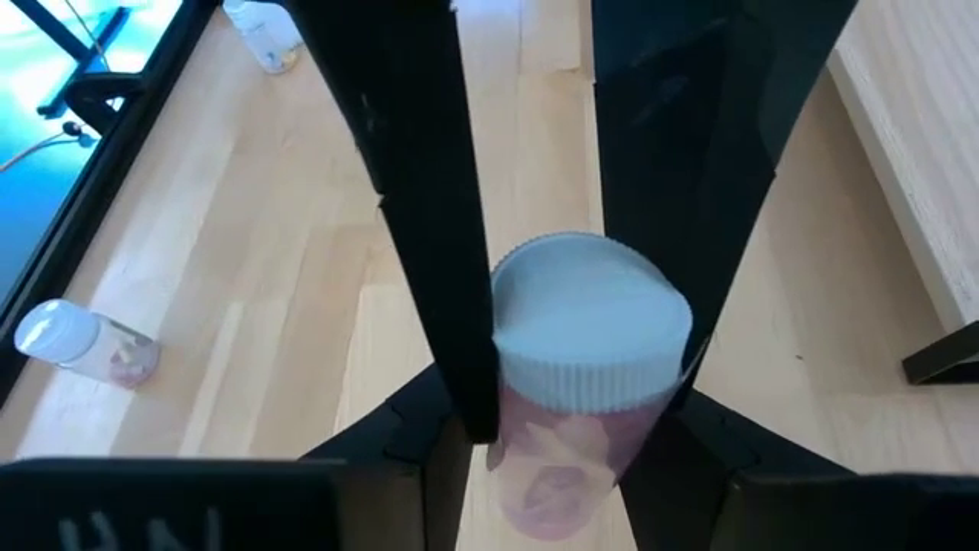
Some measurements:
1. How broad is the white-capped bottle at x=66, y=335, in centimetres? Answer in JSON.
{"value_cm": 3.5}
